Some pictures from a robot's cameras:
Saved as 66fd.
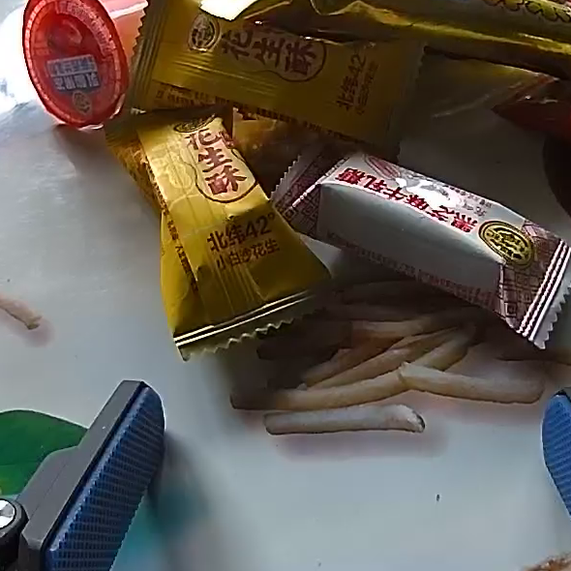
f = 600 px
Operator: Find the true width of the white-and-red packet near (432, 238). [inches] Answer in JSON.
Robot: {"value_in": 0.9}
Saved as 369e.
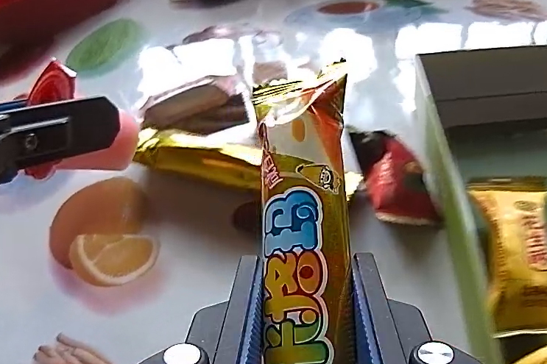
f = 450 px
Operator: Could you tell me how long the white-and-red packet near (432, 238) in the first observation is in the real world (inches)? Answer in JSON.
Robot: {"value_in": 2.8}
